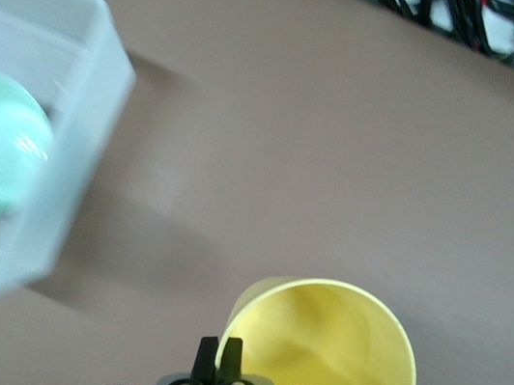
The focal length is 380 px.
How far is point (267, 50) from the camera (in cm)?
35.8
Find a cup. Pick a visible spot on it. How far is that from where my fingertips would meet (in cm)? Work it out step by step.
Where the fingertips would meet: at (220, 374), depth ≈ 16.4 cm
Cup: at (319, 334), depth ≈ 21.4 cm
Forward = object depth − fingertip depth = 21.4 − 16.4 = 5.0 cm
Right of the fingertips ≈ 5.4 cm
Down from the fingertips ≈ -0.4 cm
Total distance = √(forward² + right² + down²) = √(5.0² + 5.4² + (-0.4)²) = 7.4 cm
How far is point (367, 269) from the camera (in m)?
0.358
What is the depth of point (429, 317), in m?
0.358
